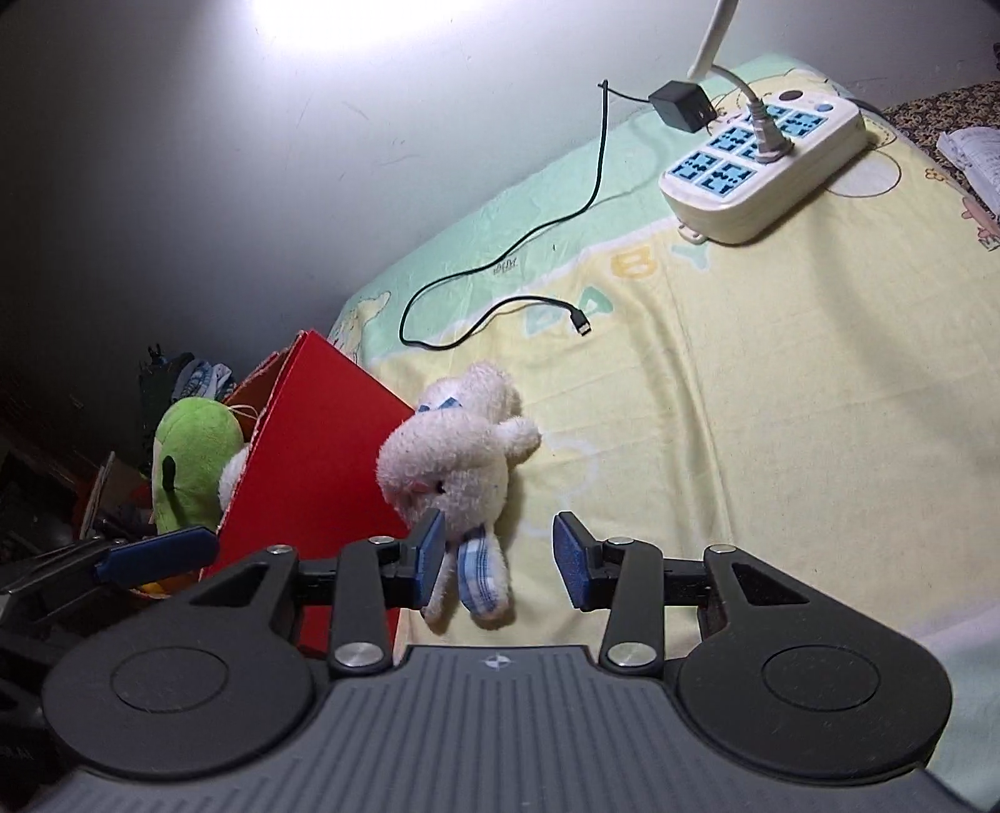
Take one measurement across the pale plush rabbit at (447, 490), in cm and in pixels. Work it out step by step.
Real size ~ 7.4 cm
Endpoints: (377, 477), (504, 501)
Size in the image = sqrt((504 - 377)**2 + (501 - 477)**2) = 129 px
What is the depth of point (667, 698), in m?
0.046
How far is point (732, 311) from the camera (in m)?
0.244
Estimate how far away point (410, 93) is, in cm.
49.5
